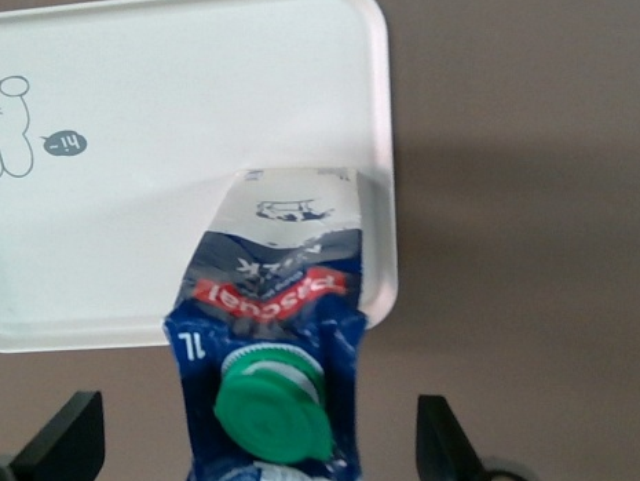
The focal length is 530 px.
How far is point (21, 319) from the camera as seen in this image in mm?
375

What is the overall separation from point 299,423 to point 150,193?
9.02 inches

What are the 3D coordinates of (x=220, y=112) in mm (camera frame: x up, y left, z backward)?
(78, 61, -320)

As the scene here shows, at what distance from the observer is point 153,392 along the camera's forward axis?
39.5 centimetres

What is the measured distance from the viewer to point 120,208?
343 millimetres

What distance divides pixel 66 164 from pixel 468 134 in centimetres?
25.3

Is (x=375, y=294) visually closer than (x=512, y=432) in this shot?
Yes

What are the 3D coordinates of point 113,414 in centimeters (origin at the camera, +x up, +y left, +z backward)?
(-13.1, 15.7, -40.3)

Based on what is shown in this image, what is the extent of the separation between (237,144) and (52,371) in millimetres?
223

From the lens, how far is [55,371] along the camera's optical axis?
15.35 inches

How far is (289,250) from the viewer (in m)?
0.21

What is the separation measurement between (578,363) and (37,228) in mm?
383

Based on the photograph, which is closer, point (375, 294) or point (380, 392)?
point (375, 294)

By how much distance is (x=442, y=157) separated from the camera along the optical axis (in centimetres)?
32.9

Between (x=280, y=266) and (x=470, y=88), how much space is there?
0.604ft

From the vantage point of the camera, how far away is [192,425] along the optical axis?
164 mm

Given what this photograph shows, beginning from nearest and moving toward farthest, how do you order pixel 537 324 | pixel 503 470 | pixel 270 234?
1. pixel 503 470
2. pixel 270 234
3. pixel 537 324

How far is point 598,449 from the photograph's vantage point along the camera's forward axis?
16.04 inches

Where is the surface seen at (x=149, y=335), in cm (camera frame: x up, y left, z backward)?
(-6.7, 12.0, -37.4)

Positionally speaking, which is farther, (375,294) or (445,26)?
(375,294)

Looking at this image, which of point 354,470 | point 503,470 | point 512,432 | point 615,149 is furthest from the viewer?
point 512,432

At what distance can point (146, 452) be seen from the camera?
41.5 centimetres

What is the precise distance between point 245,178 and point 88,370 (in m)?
0.20
